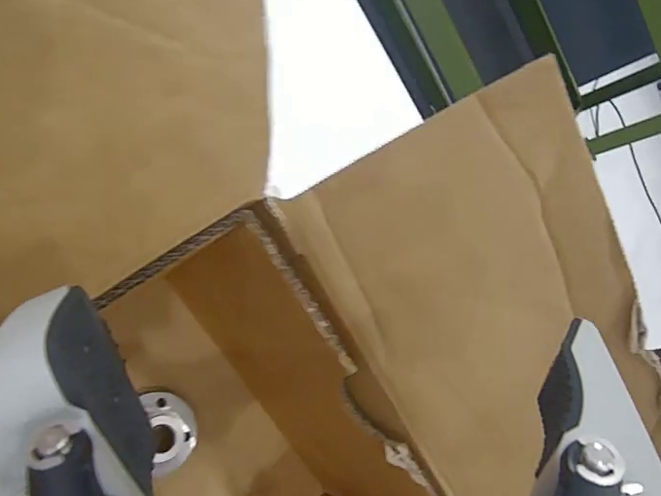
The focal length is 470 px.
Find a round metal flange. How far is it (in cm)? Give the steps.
Position in the image: (174, 426)
Endpoints: (165, 391), (177, 468)
Size in the image = √((177 - 165)² + (468 - 391)²) = 78 px
Physical size ≈ 5.1 cm
Distance from the camera = focal length × physical size / size in the image = 470 × 5.1 / 78 = 30.7 cm
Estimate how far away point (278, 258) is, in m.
0.22
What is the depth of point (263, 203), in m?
0.20
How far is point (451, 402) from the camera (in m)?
0.24
